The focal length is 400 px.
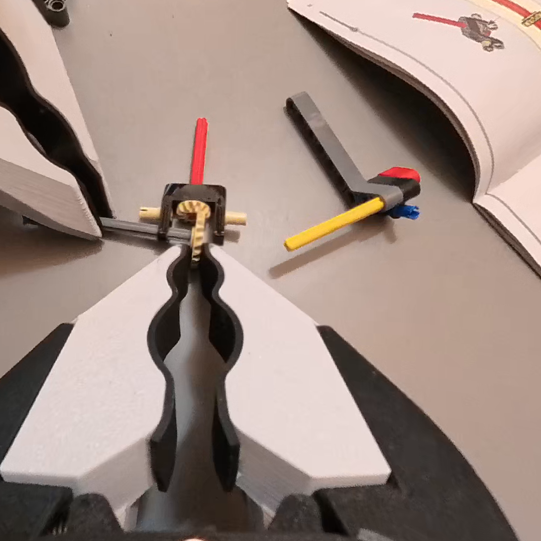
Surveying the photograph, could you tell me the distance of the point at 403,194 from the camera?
0.16m

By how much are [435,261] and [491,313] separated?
0.094 ft

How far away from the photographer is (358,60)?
20.3 cm

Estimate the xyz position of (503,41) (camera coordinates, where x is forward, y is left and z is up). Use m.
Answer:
(0.193, -0.092, 0.093)

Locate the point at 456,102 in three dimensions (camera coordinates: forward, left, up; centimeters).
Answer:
(17.7, -6.9, 6.4)

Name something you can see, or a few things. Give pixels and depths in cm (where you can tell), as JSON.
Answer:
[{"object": "red axle", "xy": [200, 149], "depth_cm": 16.2}, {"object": "yellow axle", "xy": [331, 225], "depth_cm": 15.1}, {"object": "thin grey axle", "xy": [129, 227], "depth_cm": 14.4}, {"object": "grey beam sub-assembly", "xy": [328, 146], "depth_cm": 17.5}, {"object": "tan gear", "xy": [196, 238]}, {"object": "open instruction booklet", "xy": [495, 37], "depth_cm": 19.3}]

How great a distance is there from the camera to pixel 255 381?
3.15 inches

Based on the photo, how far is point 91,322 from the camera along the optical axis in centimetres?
8.8

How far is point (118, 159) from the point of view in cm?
15.8

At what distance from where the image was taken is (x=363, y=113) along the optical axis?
0.637 feet

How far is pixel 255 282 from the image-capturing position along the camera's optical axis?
0.11 m

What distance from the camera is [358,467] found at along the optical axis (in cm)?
6.8
